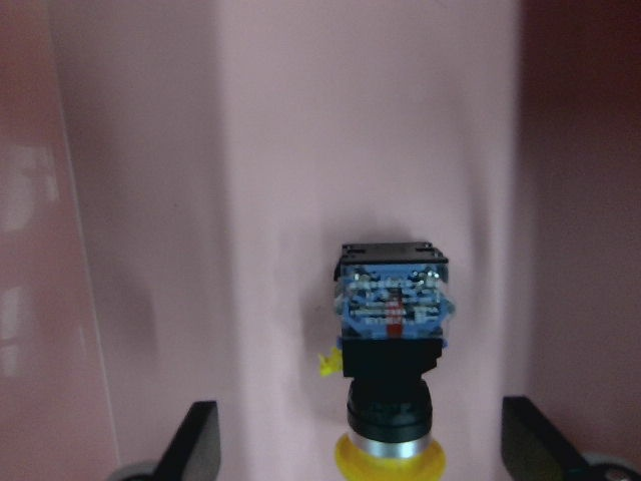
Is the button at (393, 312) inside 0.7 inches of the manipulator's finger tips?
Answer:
nope
